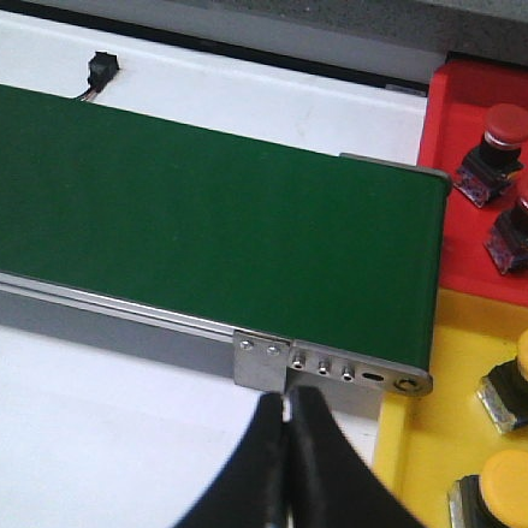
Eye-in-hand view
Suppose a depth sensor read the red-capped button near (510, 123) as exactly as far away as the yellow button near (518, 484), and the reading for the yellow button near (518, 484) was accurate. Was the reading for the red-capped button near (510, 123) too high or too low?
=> too low
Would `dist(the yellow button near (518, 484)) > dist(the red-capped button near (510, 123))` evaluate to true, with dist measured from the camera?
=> no
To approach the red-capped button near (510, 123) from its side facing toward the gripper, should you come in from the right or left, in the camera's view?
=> left
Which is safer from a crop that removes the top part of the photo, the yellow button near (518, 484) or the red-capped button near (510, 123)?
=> the yellow button
